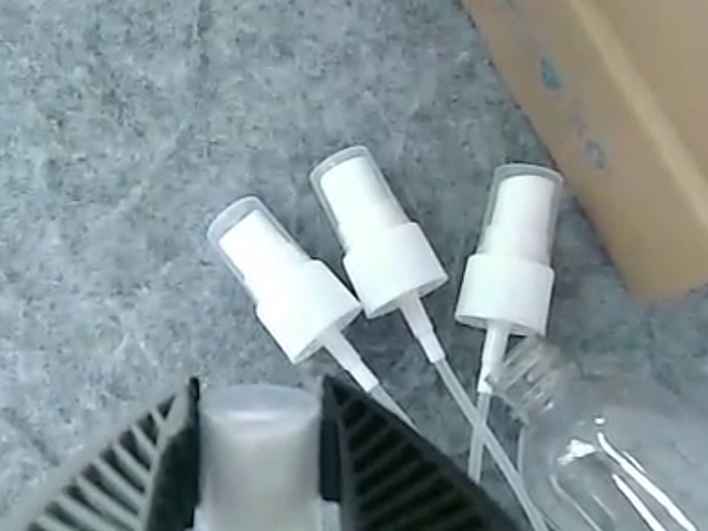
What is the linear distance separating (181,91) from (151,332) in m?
0.068

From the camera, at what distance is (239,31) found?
9.21 inches

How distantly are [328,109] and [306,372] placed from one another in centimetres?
7.4

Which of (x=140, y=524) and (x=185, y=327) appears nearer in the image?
(x=140, y=524)

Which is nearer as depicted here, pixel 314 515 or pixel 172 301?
pixel 314 515

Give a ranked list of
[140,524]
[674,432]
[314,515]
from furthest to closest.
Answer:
[674,432] → [314,515] → [140,524]

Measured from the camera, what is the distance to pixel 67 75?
0.232 meters

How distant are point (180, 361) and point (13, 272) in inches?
2.09

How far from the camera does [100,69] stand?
233 millimetres

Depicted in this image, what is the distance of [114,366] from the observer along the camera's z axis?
21.6 centimetres

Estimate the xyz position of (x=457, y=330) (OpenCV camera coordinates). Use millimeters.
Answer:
(28, 18, 221)

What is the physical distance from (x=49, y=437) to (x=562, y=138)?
15.7 cm

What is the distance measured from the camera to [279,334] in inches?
8.04

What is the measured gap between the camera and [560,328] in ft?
0.727

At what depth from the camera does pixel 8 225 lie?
22.5 centimetres

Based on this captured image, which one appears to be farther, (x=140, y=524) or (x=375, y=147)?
(x=375, y=147)

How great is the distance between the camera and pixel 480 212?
229 millimetres

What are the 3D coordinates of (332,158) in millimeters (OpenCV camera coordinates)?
(-6, -28, 220)

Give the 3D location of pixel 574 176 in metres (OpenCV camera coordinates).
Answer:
(0.059, -0.023, 0.224)

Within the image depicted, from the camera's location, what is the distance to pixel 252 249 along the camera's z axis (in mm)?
213

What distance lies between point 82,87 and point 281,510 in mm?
152

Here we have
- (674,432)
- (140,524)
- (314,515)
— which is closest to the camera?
(140,524)

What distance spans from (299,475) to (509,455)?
0.330ft
